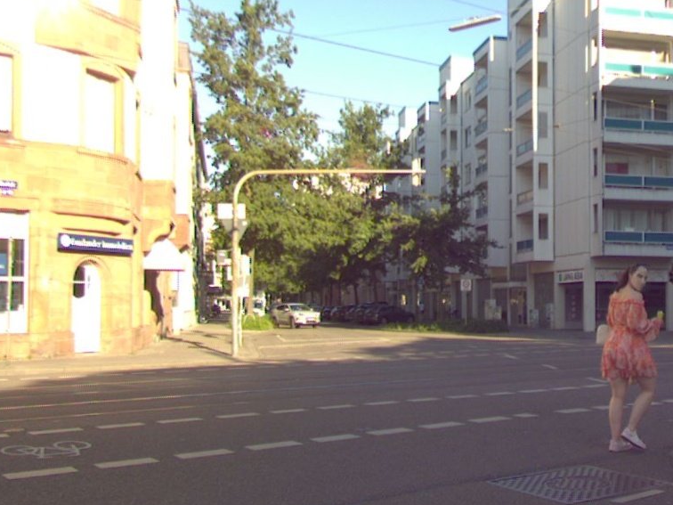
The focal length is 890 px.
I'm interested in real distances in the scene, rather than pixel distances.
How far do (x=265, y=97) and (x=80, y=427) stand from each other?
49889 millimetres

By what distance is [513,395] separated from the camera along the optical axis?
13.4 m

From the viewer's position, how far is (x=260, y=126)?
181ft

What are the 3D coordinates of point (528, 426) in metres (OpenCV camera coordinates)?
(2.21, 1.93, 9.94)

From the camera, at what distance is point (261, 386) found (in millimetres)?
16213

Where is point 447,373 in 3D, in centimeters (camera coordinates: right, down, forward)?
(240, 251, 1879)

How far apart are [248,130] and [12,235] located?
114 ft

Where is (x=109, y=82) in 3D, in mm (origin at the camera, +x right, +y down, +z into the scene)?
(-5826, -4328, 24726)

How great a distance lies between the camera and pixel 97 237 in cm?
2420

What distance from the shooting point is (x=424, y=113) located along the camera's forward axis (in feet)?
252

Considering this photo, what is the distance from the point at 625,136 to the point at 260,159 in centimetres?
2212

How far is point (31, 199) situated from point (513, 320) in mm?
37308

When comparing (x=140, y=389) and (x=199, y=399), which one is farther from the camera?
(x=140, y=389)

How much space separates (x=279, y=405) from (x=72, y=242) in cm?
1209

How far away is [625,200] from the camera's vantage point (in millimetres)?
42442

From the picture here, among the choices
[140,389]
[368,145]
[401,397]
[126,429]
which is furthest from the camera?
[368,145]

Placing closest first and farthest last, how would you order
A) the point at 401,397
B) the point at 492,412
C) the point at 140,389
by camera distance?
the point at 492,412 < the point at 401,397 < the point at 140,389

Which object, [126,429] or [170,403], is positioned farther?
[170,403]

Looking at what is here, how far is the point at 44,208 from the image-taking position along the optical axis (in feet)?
75.1

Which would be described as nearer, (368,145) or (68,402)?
(68,402)

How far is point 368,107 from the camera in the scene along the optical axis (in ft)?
246

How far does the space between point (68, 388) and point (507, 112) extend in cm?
4452

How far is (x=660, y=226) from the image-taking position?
4451 cm
